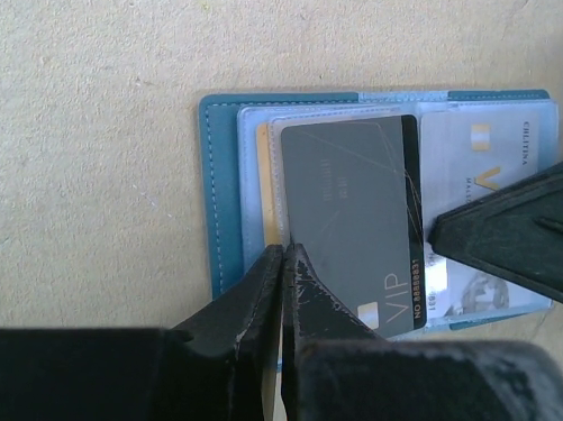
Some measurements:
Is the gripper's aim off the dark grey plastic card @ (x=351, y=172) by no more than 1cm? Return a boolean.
False
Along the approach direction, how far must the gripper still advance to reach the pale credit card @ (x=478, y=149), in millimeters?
About 49mm
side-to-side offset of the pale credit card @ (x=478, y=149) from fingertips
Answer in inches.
Right: 3.1in
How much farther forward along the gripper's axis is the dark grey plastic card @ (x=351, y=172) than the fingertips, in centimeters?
About 2.8cm
